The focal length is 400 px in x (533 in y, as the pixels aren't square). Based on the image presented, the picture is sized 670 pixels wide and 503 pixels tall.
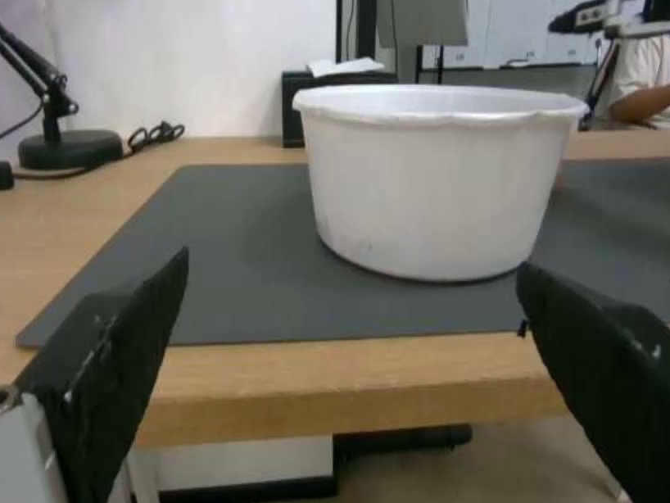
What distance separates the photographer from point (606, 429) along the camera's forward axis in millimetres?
87

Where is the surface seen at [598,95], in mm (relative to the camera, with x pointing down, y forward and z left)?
(-597, 2085, -1347)

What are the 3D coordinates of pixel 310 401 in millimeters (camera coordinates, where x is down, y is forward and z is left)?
(63, 221, 14)

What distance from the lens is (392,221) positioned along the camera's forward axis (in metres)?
0.29

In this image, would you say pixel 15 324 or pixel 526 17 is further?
pixel 526 17

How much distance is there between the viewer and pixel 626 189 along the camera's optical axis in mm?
513

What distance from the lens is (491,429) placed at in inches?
53.60

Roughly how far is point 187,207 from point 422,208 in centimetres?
28.5

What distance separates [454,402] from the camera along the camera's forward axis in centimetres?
23.1

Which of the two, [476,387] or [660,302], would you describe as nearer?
[476,387]

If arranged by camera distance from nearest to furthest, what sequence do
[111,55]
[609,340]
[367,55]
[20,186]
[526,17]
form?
[609,340] < [20,186] < [111,55] < [367,55] < [526,17]

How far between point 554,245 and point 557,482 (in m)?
1.11

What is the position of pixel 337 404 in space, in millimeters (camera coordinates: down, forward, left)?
(65, 224, -1)

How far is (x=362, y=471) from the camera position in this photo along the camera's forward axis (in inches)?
47.88

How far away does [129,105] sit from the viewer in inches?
31.39

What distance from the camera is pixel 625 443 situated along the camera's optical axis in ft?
0.27

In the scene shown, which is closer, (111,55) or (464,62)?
(111,55)

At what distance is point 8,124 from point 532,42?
3.15 metres

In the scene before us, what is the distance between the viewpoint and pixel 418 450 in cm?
128.8

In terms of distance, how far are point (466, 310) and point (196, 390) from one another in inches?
7.21

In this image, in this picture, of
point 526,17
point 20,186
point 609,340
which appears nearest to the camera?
point 609,340

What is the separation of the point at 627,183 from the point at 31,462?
0.65 m

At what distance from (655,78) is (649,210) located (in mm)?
1891
